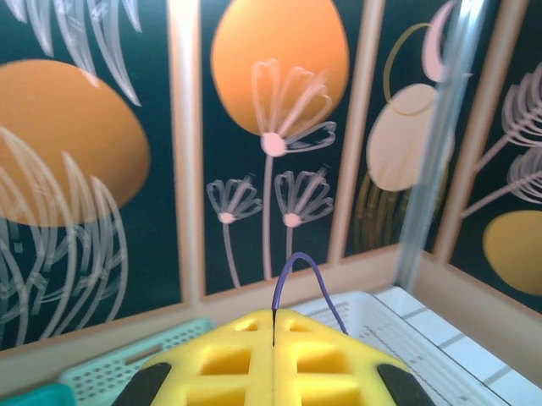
depth check: the surface at <469, 128> beyond the surface at <268, 57>?
Answer:
yes
distance from camera to the surface at <302, 54>? Report lengths in metres.
Answer:
0.575 m
Now find how far the surface at <469, 128> is from the surface at <268, 57>. Report lengths in metres.
Answer:
0.500 m
Where along the depth axis is the surface at <391, 360>, counting from the camera? Report lengths in metres.
Answer:
0.066 m
depth of the surface at <218, 273>
Report lengths in metres.
Answer:
0.660 m
